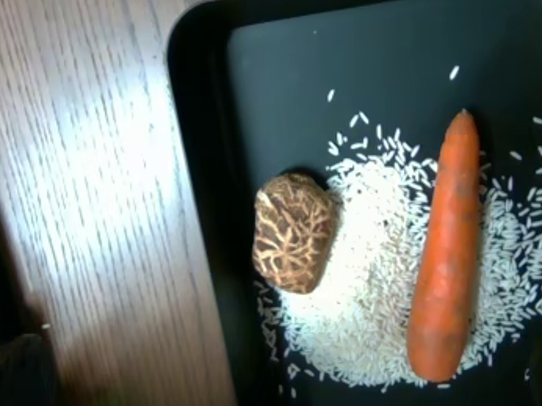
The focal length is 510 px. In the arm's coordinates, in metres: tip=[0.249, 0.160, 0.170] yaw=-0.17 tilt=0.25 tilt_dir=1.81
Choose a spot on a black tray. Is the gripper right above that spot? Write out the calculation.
Black tray: pixel (500, 13)
Going straight down, the gripper lands at: (327, 170)
Error right in the picture ≈ 0.080 m
Error up in the picture ≈ 0.079 m
Picture right, in the arm's axes = (cos(yaw), sin(yaw)) = (cos(-0.17), sin(-0.17)) = (0.986, -0.169)
Picture up, in the arm's axes = (-sin(yaw), cos(yaw)) = (0.169, 0.986)
Move = error right · picture right + error up · picture up = 0.080 · (0.986, -0.169) + 0.079 · (0.169, 0.986) = (0.092, 0.064) m
New position = tip + move = (0.249, 0.160) + (0.092, 0.064) = (0.341, 0.224) m
Length of the move = √(0.092² + 0.064²) = 0.112 m
Lined up (within 0.02 m)? 0.112 ≥ 0.02, so no
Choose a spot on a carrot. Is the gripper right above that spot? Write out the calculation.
Carrot: pixel (444, 287)
Going straight down, the gripper lands at: (327, 170)
Error right in the picture ≈ 0.059 m
Error up in the picture ≈ -0.052 m
Picture right, in the arm's axes = (cos(yaw), sin(yaw)) = (cos(-0.17), sin(-0.17)) = (0.986, -0.169)
Picture up, in the arm's axes = (-sin(yaw), cos(yaw)) = (0.169, 0.986)
Move = error right · picture right + error up · picture up = 0.059 · (0.986, -0.169) + (-0.052) · (0.169, 0.986) = (0.049, -0.061) m
New position = tip + move = (0.249, 0.160) + (0.049, -0.061) = (0.298, 0.099) m
Length of the move = √(0.049² + (-0.061)²) = 0.078 m
Lined up (within 0.02 m)? 0.078 ≥ 0.02, so no
